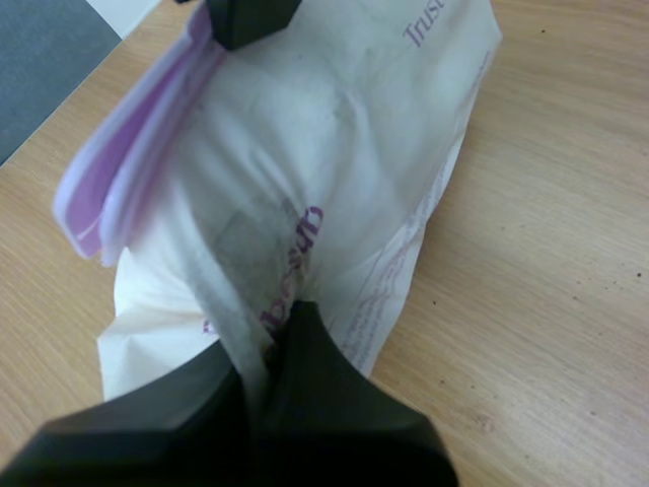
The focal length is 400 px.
Roughly how far is the surface at (x=502, y=395) from the surface at (x=254, y=152) in the actual scene, in centimetres?
=> 12.5 centimeters
Report the depth value at the surface at (x=502, y=395). (Unit: centimetres)
=> 14.8 centimeters
How far from the surface at (x=497, y=187) is the surface at (x=634, y=307), in centimetres?
=> 7.1 centimeters
How far is the surface at (x=445, y=401) from where the picture was taken, in centimetres?
=> 15.1 centimeters
In terms of depth, which comes first from the camera: the surface at (x=497, y=187) or the surface at (x=254, y=152)?
=> The surface at (x=254, y=152)
Compute the depth of the surface at (x=634, y=307) in camera coordinates. (Unit: centimetres)
=> 14.9 centimeters
